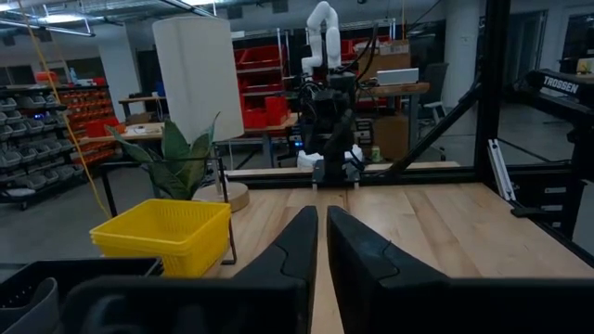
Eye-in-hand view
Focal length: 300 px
Query: i need the depth for the surface at (493, 103)
Round it.
Result: 0.7 metres
Query: i need the depth for the surface at (64, 133)
Round it.
Result: 3.8 metres
Query: i need the depth for the surface at (152, 136)
Round it.
Result: 2.4 metres
Query: i need the depth for the surface at (408, 128)
Round it.
Result: 2.6 metres
Query: i need the depth for the surface at (408, 178)
Round it.
Result: 0.8 metres
Query: i need the depth for the surface at (114, 232)
Round it.
Result: 0.4 metres
Query: What's the spatial distance between the surface at (493, 103) and the surface at (64, 133)? Round it.
Result: 4.6 metres
